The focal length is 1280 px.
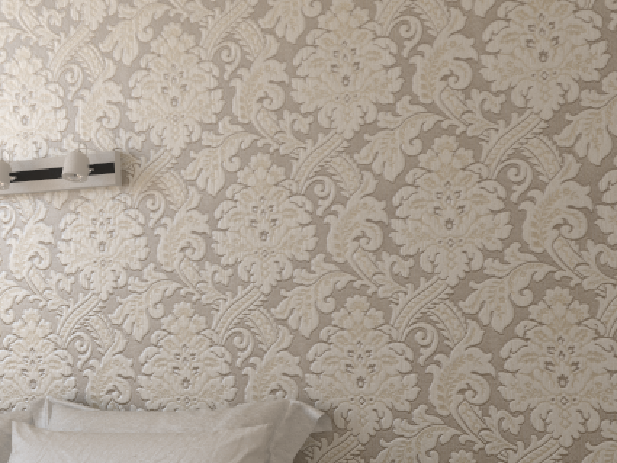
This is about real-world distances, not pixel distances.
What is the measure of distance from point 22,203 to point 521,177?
108 centimetres

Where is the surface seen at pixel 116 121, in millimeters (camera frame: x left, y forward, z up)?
(403, 2673, 233)

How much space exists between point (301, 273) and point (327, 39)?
46cm

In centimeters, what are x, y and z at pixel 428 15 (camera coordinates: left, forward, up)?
(-22, 243, 40)

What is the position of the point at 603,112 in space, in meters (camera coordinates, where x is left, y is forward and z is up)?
(-0.51, 2.31, 0.21)

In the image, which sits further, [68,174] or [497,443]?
[68,174]

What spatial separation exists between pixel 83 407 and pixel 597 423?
101 cm

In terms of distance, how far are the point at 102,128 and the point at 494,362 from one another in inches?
37.3

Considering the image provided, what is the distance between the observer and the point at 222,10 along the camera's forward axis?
2589mm

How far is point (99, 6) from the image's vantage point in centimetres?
270

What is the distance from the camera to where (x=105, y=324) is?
2.67m

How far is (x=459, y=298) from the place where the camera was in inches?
94.2

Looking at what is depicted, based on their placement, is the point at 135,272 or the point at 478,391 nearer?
the point at 478,391

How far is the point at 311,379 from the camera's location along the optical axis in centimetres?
249

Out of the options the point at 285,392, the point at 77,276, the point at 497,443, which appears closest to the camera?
the point at 497,443

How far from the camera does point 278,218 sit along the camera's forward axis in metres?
2.53

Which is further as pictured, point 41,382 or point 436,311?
point 41,382

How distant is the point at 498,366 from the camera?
7.75ft

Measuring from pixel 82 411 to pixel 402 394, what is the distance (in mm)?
648

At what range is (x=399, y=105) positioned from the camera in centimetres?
245

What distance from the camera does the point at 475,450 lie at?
2.37 metres

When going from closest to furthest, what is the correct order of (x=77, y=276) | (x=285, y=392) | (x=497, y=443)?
(x=497, y=443) < (x=285, y=392) < (x=77, y=276)

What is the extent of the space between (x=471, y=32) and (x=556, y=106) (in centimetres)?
21
